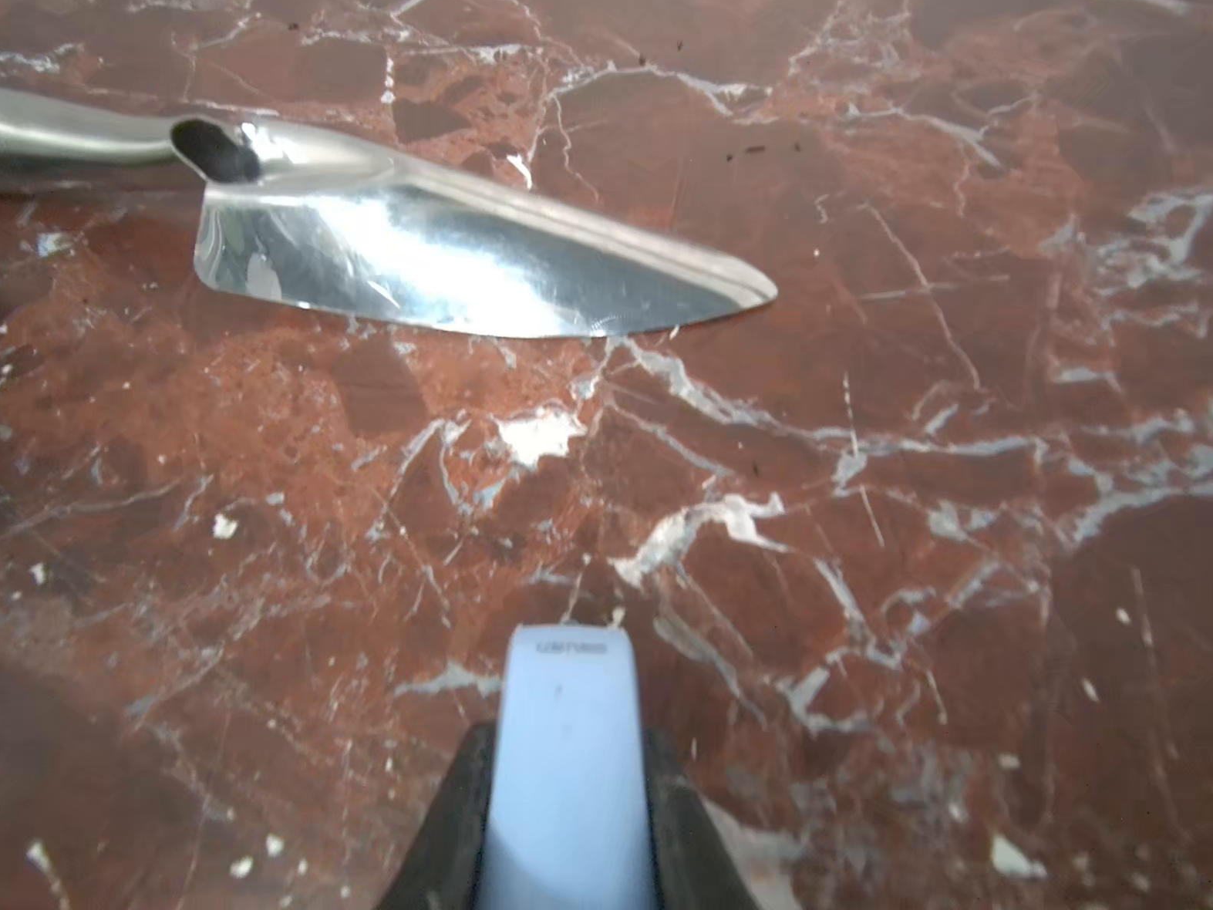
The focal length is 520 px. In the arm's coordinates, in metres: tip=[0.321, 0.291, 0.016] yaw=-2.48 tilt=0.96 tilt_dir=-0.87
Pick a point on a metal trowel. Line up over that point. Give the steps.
Metal trowel: pixel (344, 227)
Where the gripper would land: (553, 749)
Error right in the picture ≈ -0.056 m
Error up in the picture ≈ 0.117 m
Picture right, in the arm's axes = (cos(yaw), sin(yaw)) = (cos(-2.48), sin(-2.48)) = (-0.789, -0.614)
Picture up, in the arm's axes = (-sin(yaw), cos(yaw)) = (0.614, -0.789)
Move = error right × picture right + error up × picture up = -0.056 × (-0.789, -0.614) + 0.117 × (0.614, -0.789) = (0.116, -0.058) m
Target = tip + move = (0.321, 0.291) + (0.116, -0.058) = (0.437, 0.233) m
Distance to move = √(0.116² + (-0.058)²) = 0.130 m
Lined up already (within 0.02 m)? 0.130 ≥ 0.02, so no
